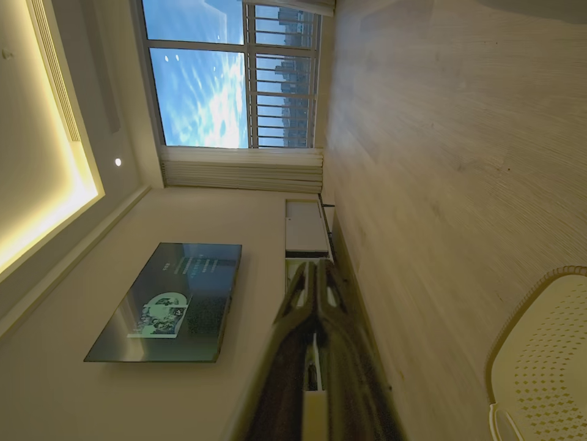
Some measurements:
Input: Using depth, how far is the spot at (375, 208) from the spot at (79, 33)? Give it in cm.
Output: 372.8cm
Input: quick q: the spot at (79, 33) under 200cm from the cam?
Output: nope
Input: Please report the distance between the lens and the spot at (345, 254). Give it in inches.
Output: 100.9in
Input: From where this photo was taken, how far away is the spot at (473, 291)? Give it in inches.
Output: 31.2in
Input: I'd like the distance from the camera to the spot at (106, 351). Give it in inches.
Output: 74.0in
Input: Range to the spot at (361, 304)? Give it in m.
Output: 2.001m
